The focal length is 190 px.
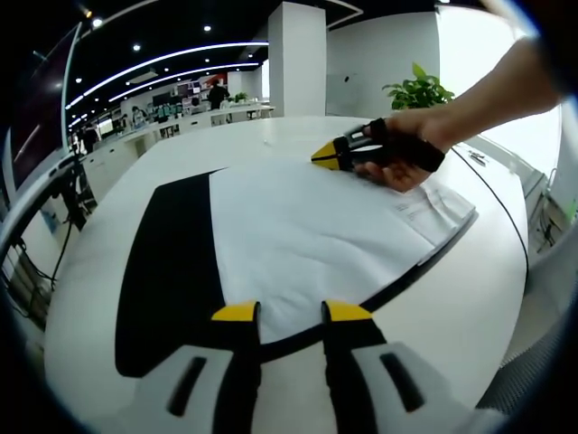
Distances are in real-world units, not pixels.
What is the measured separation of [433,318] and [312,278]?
10.8cm

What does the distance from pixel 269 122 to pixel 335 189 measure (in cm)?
71.3

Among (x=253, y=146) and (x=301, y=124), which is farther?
(x=301, y=124)

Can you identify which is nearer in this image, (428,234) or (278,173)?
(428,234)

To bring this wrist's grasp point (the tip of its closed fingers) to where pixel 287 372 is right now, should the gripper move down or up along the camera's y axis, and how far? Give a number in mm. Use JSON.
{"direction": "down", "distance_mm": 34}

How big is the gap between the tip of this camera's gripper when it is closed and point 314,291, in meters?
0.020

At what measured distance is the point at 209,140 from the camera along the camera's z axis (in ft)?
1.849

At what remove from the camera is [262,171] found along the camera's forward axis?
0.998 ft

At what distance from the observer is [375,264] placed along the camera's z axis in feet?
0.469

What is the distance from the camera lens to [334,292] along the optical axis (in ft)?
0.418

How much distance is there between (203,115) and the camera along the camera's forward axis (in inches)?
72.84

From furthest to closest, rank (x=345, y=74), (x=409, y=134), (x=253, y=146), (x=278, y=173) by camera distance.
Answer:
(x=345, y=74) → (x=253, y=146) → (x=278, y=173) → (x=409, y=134)

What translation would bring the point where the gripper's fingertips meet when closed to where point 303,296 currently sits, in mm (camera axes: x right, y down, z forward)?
(6, -2, 11)

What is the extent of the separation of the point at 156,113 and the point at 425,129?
238.16 inches

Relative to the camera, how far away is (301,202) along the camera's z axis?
0.222 m

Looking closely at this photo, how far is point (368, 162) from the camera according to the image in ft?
0.785

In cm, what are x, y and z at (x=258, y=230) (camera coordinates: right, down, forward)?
(-3.2, 1.3, 18.7)

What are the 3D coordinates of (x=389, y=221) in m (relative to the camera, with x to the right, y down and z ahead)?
(0.105, 0.005, 0.184)

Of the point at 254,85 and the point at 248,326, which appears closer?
the point at 248,326

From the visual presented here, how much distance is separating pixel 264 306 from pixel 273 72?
327.1cm

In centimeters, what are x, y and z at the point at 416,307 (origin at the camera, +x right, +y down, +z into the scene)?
(9.9, 7.1, 11.2)

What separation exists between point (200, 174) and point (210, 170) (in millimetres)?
24

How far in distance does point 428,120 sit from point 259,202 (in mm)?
242

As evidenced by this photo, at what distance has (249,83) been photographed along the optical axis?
218.28 inches

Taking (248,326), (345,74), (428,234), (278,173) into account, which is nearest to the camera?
(248,326)

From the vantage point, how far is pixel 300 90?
2.404 meters

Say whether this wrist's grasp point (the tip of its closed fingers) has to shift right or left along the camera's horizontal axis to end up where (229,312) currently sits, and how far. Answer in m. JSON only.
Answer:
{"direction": "left", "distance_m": 0.038}
